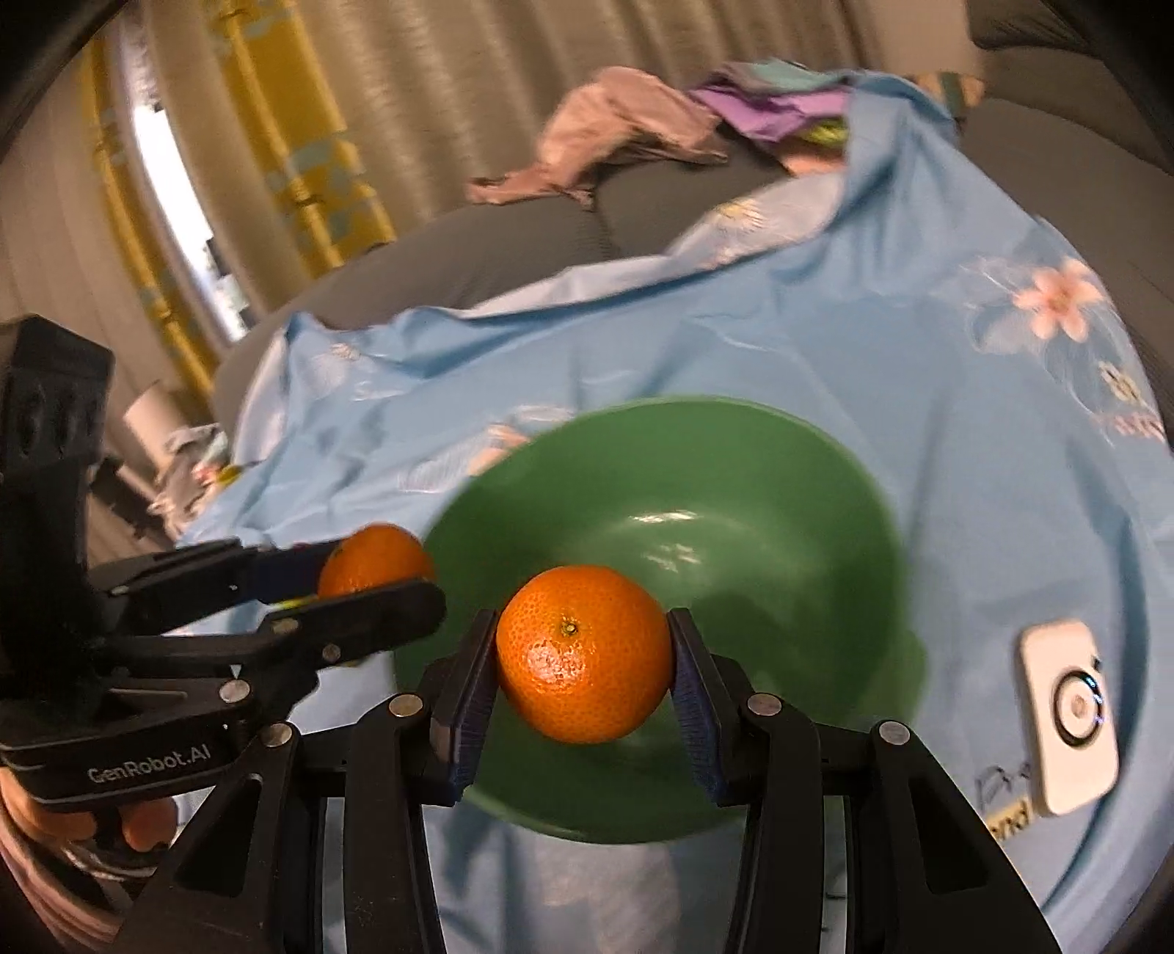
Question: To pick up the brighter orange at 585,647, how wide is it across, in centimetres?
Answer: ~4.0 centimetres

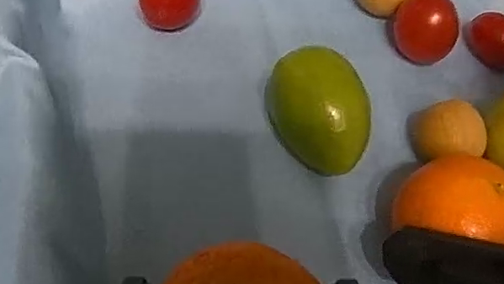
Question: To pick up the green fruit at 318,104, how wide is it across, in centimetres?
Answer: ~3.4 centimetres

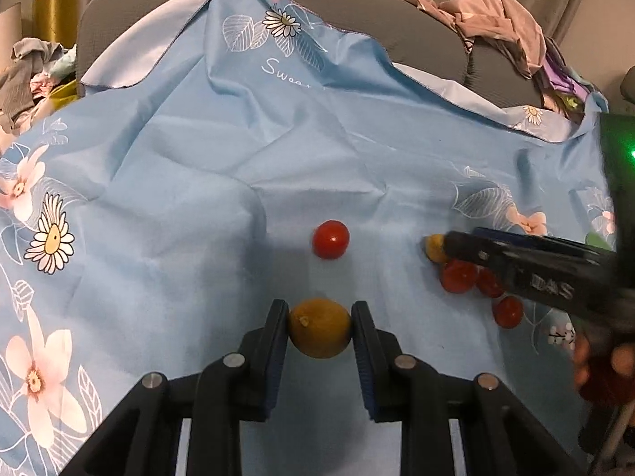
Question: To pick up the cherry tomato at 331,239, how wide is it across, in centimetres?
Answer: ~2.6 centimetres

